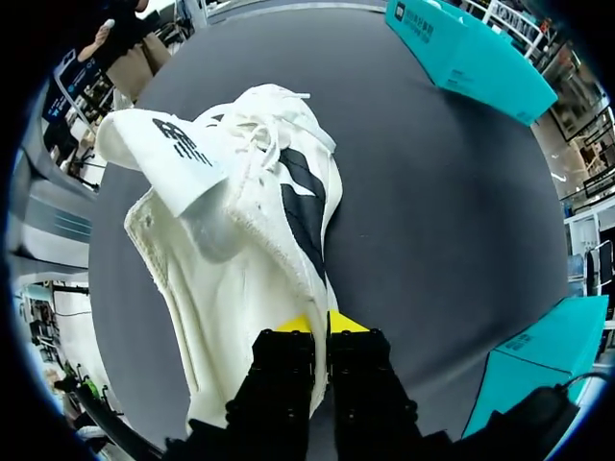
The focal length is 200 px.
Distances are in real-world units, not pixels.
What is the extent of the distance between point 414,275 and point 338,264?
2.93 inches

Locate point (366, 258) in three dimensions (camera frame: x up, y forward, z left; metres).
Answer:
(-0.020, 0.180, -0.040)

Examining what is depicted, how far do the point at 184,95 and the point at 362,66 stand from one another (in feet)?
1.019

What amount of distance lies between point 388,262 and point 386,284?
0.81 inches

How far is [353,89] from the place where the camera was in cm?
21.8

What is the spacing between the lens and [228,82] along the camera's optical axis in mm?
230

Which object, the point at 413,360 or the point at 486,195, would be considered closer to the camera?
the point at 413,360

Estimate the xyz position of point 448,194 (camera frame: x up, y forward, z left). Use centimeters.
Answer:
(4.7, 19.1, -14.0)

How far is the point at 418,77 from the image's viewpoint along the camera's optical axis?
0.229m

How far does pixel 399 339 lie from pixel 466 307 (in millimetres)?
86

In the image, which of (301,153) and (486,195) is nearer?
(301,153)

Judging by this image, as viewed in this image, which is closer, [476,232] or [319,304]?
[319,304]

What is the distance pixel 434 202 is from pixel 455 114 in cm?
16.8

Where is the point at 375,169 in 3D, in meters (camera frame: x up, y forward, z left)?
(0.069, 0.195, -0.054)

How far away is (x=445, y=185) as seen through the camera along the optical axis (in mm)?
192

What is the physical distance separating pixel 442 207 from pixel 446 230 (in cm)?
2.5

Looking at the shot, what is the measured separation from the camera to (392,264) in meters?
0.179

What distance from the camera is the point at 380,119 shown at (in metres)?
0.208

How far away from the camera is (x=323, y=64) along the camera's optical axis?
0.758 feet

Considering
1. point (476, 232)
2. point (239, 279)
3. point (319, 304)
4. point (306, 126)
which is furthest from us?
point (476, 232)

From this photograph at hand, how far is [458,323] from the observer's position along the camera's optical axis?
0.546 ft

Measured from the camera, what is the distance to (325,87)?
0.717 ft

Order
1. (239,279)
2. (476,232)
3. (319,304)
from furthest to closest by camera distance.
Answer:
1. (476,232)
2. (239,279)
3. (319,304)
